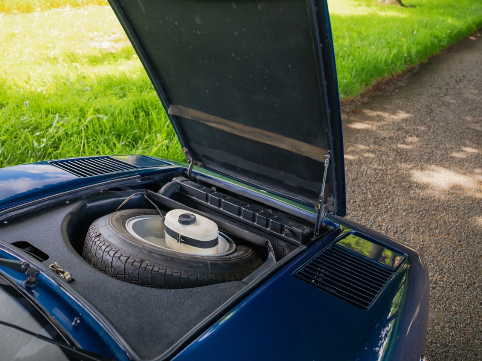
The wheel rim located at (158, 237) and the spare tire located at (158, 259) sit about 0.4 m from each other.
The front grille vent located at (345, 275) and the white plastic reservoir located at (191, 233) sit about 0.5 m from each other.
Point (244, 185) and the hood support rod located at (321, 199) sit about 0.5 m from each other.
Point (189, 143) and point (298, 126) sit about 0.7 m from each other.
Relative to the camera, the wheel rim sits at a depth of 2.3 m.
